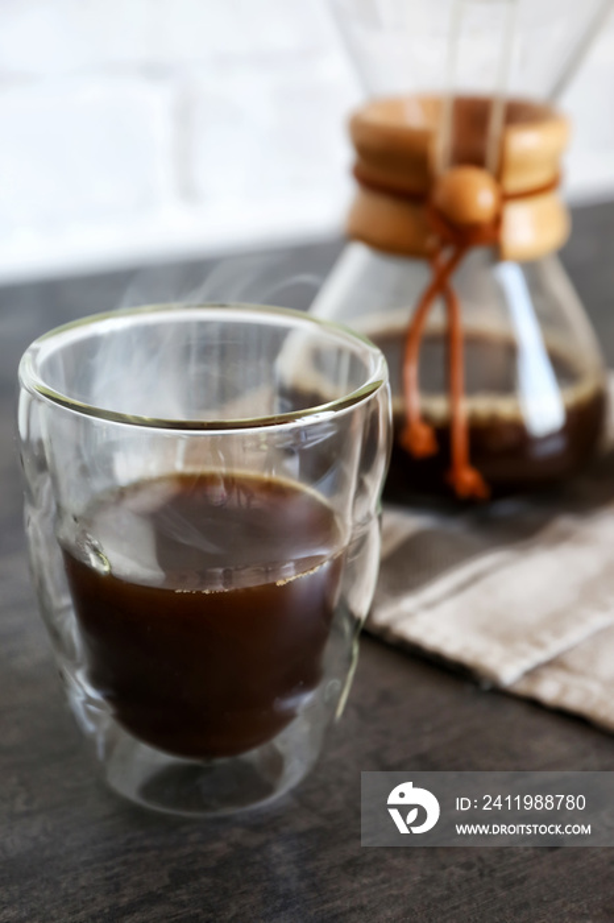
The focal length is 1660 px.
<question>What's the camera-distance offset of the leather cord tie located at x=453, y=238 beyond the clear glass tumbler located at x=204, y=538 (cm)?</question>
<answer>The range offset of the leather cord tie located at x=453, y=238 beyond the clear glass tumbler located at x=204, y=538 is 13.0 cm.</answer>
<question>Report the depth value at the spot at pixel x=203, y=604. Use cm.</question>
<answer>From the look of it, the spot at pixel x=203, y=604 is 38.4 cm from the camera.</answer>
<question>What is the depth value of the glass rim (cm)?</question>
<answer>The depth of the glass rim is 36.7 cm.</answer>
